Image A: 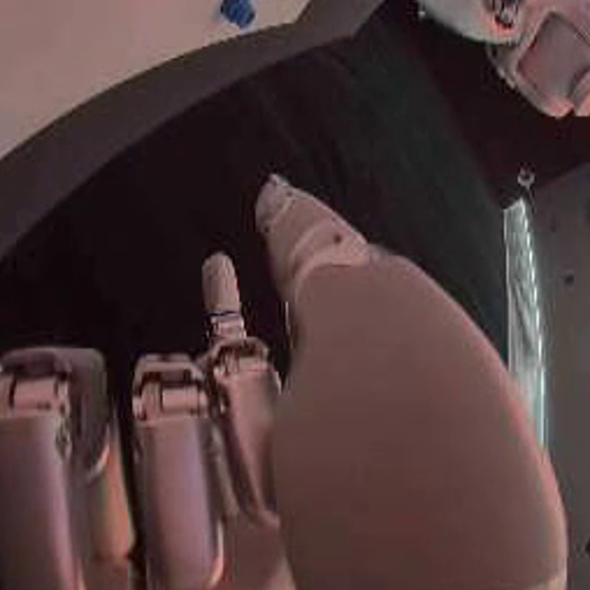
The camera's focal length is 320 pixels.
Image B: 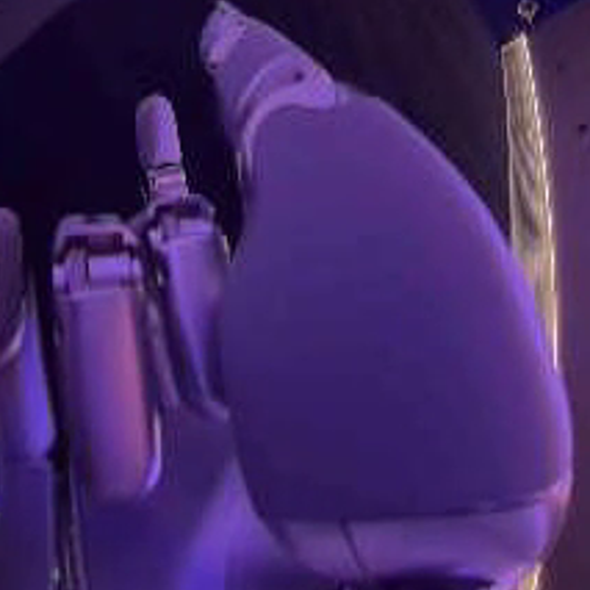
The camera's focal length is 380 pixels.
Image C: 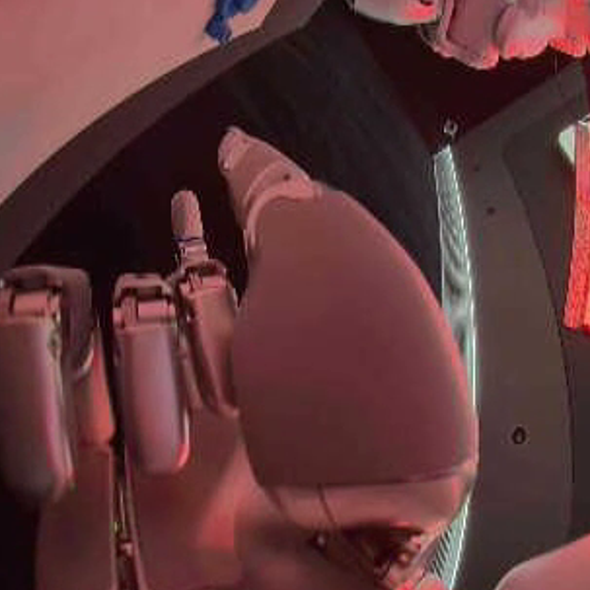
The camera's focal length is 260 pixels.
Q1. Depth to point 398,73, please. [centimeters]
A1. 194.6 cm.

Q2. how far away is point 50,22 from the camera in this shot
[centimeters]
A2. 5.2 cm.

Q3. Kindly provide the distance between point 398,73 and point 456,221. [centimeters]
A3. 117.4 cm.

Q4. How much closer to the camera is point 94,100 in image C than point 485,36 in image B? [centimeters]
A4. 184.2 cm.

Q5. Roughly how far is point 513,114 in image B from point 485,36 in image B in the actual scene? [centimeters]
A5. 44.7 cm.

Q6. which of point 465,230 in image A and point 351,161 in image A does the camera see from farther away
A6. Point 465,230 in image A.

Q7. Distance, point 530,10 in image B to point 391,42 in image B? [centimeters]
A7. 160.1 cm.

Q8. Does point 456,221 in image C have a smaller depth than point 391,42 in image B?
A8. No.

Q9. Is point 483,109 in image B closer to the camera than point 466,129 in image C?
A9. Yes.

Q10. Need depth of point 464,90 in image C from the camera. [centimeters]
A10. 182.8 cm.

